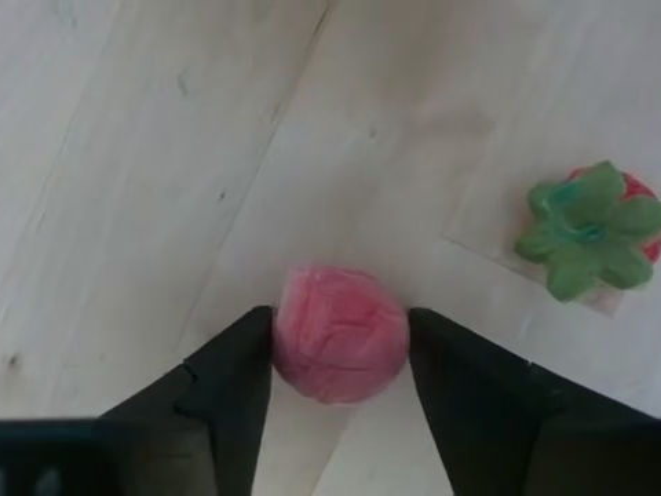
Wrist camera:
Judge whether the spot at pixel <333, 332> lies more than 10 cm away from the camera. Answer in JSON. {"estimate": false}
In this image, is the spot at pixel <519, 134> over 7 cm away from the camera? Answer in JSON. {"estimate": true}
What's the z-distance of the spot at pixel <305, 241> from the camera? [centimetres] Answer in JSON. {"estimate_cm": 10.3}
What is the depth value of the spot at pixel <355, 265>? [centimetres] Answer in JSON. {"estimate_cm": 10.4}
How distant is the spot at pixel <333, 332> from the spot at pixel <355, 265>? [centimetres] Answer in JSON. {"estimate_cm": 2.3}
